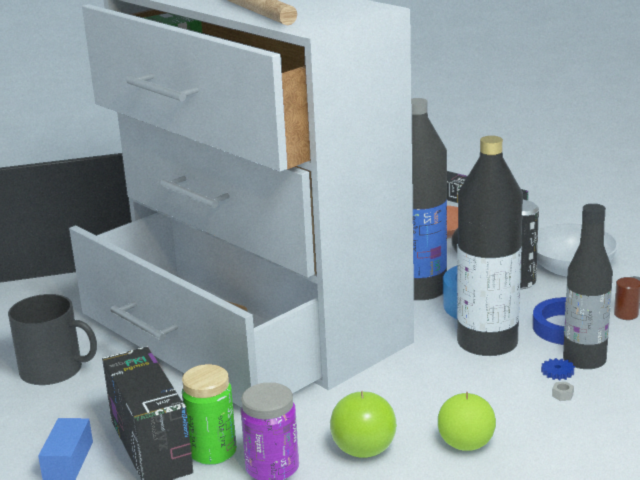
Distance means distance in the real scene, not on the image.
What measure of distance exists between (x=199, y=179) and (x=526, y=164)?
2.903 ft

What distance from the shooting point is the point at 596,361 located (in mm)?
1569

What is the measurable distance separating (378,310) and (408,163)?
21.0 cm

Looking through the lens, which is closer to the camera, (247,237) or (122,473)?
(122,473)

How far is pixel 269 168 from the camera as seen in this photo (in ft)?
4.82

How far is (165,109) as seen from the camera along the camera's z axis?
5.043ft

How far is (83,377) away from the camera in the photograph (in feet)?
5.30

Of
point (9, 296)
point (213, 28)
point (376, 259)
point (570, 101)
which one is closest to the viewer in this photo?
point (376, 259)

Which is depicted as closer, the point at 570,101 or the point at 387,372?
the point at 387,372

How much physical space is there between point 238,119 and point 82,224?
54.2cm

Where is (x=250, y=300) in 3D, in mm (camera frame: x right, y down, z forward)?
(-106, 92, 1729)

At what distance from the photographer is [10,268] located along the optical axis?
1884 mm

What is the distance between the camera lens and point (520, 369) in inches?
62.26

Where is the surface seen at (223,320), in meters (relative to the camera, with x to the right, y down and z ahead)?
(-0.124, 0.104, 1.466)

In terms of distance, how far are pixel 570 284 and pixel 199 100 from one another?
21.79 inches

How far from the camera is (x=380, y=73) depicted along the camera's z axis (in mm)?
1446

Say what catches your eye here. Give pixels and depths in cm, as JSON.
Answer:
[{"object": "mug", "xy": [49, 340], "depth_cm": 157.4}, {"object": "block", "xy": [65, 449], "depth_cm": 139.7}]

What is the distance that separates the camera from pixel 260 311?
5.638 ft
